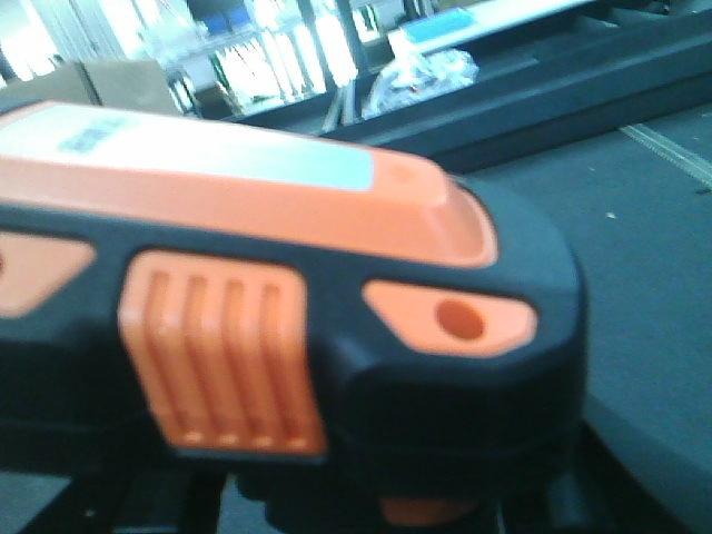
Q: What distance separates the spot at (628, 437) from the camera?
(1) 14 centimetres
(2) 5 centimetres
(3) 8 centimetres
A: (3)
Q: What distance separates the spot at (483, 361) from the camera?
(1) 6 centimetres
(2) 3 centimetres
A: (1)
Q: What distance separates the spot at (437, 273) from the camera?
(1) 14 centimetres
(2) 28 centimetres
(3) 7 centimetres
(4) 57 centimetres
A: (3)
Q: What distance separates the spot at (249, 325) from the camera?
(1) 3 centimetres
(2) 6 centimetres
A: (2)
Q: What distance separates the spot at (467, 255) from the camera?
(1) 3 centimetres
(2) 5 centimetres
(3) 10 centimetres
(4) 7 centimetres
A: (4)
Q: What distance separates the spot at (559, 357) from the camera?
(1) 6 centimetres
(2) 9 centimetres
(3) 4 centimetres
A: (1)
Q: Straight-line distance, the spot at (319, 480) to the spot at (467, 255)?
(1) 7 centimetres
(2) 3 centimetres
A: (2)
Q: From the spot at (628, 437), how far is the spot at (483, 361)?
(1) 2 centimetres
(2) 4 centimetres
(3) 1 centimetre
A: (2)
